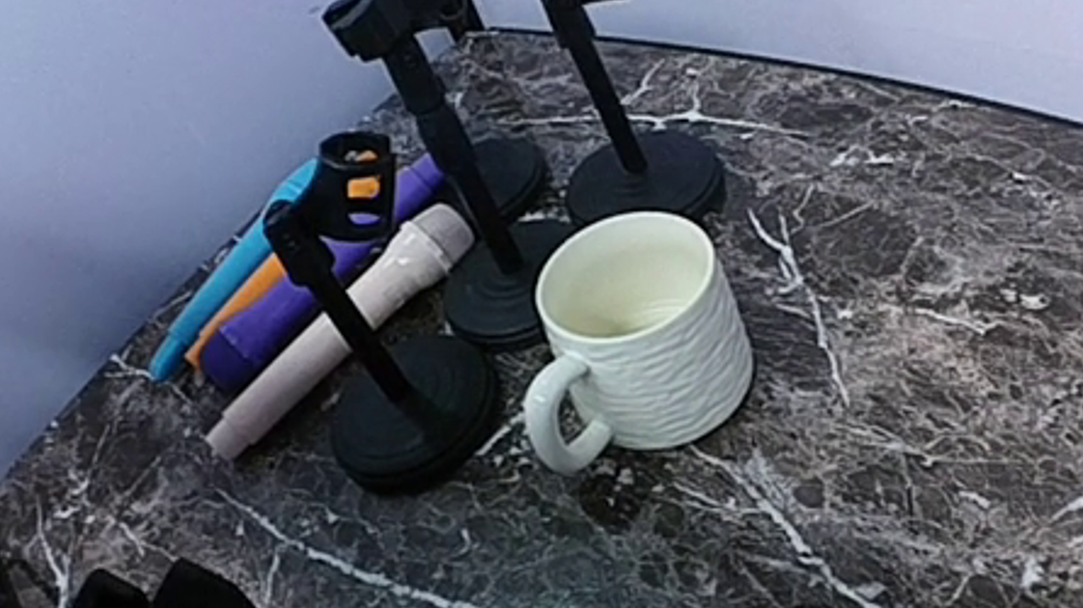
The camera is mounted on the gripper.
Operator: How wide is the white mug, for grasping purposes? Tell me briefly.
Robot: 9.2cm
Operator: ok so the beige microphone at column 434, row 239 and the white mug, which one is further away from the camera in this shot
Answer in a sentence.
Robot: The beige microphone is further away.
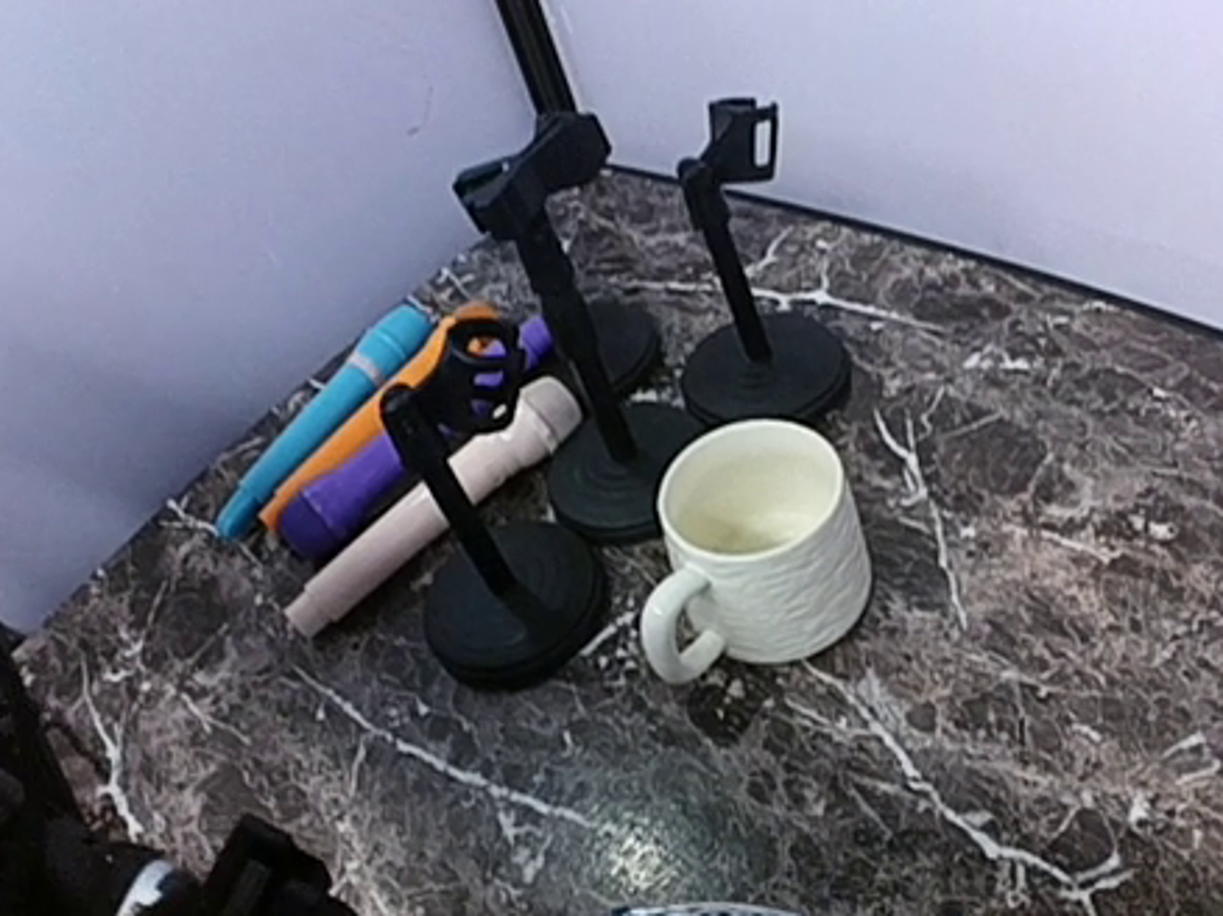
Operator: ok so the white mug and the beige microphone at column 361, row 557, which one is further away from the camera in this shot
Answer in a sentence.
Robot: The beige microphone is further away.
